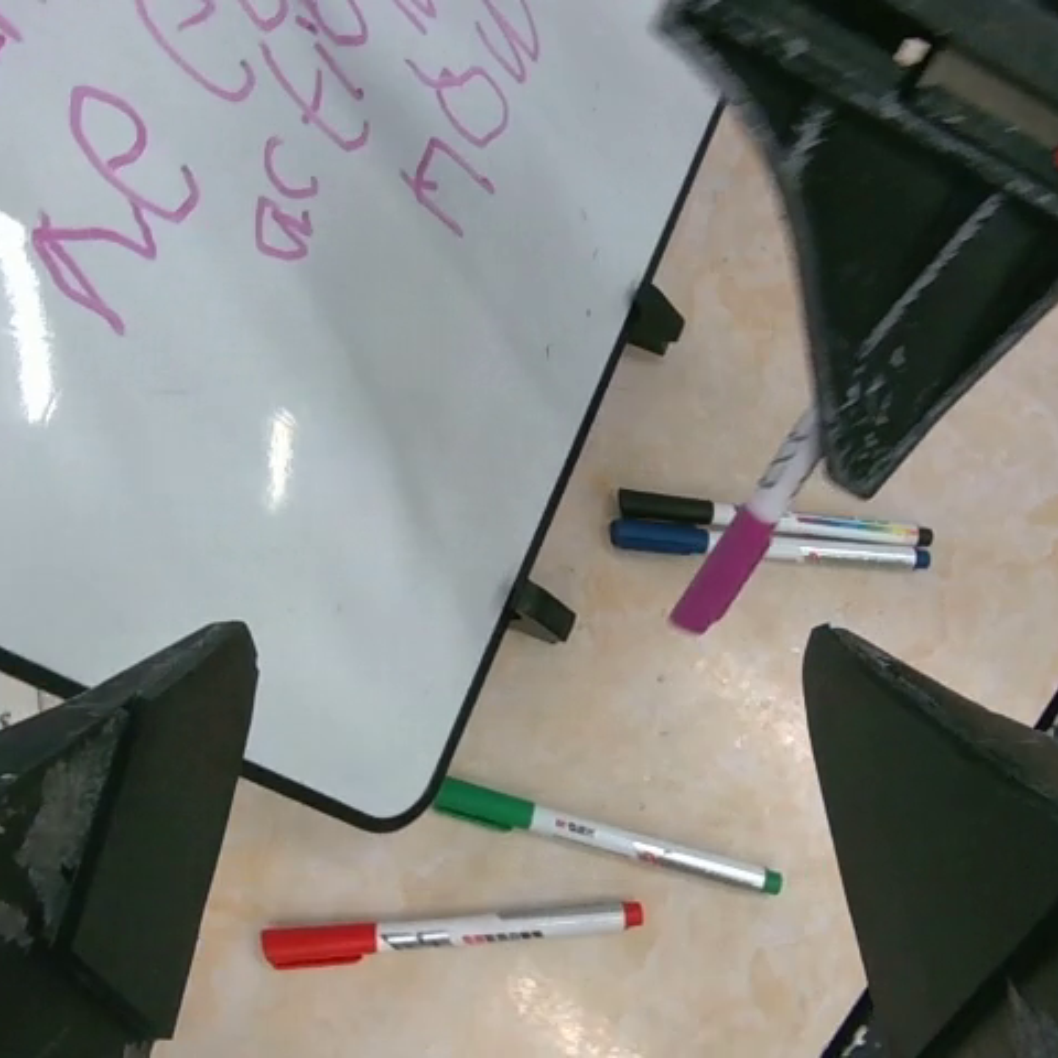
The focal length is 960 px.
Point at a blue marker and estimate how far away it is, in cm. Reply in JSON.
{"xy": [664, 538], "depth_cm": 40.8}
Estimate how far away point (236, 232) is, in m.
0.289
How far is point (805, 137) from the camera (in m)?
0.192
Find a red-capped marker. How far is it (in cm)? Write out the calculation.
Position in the image: (300, 946)
Edge pixels: (264, 950), (641, 918)
Apparent size = sqrt((641 - 264)^2 + (950 - 918)^2) = 378 px
Real size ≈ 14.0 cm
Depth = focal length * real size / apparent size = 960 * 14.0 / 378 = 35.6 cm
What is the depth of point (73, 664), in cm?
26.0
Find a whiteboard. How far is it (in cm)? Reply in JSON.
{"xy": [98, 298], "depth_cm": 26.0}
